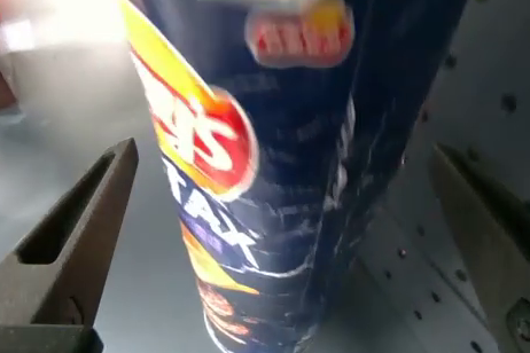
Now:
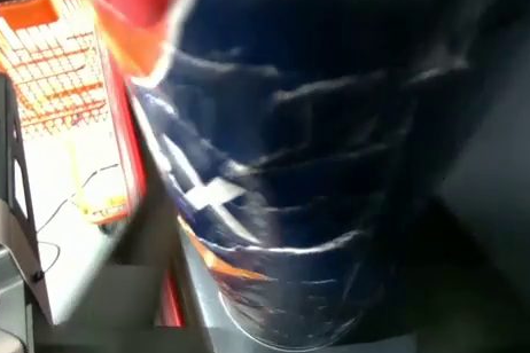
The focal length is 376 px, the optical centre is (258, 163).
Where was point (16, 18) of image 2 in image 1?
out of view
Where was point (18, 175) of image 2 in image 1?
out of view
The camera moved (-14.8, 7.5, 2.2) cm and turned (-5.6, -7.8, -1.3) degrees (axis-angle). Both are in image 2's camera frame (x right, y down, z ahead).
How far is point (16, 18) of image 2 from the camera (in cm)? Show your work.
Match in image 1: out of view, so can't triangulate
Estimated depth ≈ 59.5 cm
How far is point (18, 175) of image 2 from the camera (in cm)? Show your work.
Match in image 1: out of view, so can't triangulate
Estimated depth ≈ 38.6 cm
